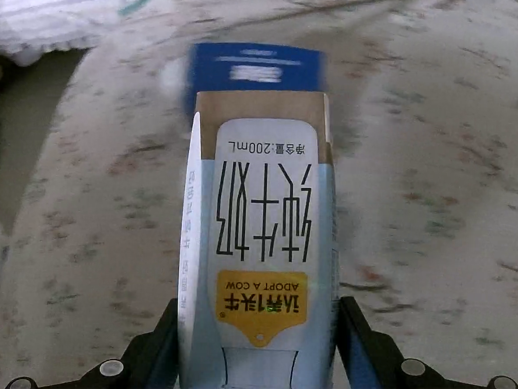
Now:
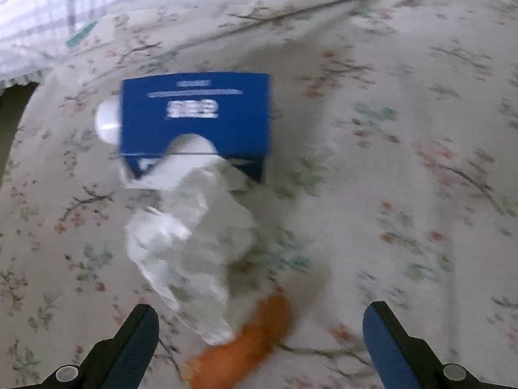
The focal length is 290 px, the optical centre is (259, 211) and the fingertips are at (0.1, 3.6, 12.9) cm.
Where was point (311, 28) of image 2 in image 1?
[356, 19]
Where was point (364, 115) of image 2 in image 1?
[396, 97]
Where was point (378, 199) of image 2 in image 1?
[405, 166]
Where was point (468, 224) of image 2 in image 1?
[480, 196]
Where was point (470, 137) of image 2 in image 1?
[487, 125]
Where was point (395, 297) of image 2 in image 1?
[415, 246]
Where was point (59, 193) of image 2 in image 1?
[112, 142]
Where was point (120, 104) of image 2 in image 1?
[184, 65]
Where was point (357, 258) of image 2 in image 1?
[385, 212]
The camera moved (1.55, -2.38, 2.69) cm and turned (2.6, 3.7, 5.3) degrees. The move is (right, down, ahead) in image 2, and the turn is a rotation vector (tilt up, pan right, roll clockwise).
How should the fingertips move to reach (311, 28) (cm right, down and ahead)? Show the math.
Match in image 1: (356, 19)
Lens distortion: too large to triangulate
Depth by eye ≈ 19.6 cm
Right of the camera ≈ 4.2 cm
Down from the camera ≈ -14.6 cm
Offset = (right, down, depth) − fingertips = (4.2, -14.6, 19.6) − (0.1, 3.6, 12.9) = (4.1, -18.2, 6.7) cm
Between the fingers? no
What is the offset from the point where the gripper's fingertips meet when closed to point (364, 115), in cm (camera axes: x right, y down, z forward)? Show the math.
Match in image 1: (396, 97)
Lens distortion: too large to triangulate
Depth by eye ≈ 17.3 cm
Right of the camera ≈ 6.8 cm
Down from the camera ≈ -6.2 cm
Offset = (right, down, depth) − fingertips = (6.8, -6.2, 17.3) − (0.1, 3.6, 12.9) = (6.7, -9.8, 4.4) cm
Between the fingers? no
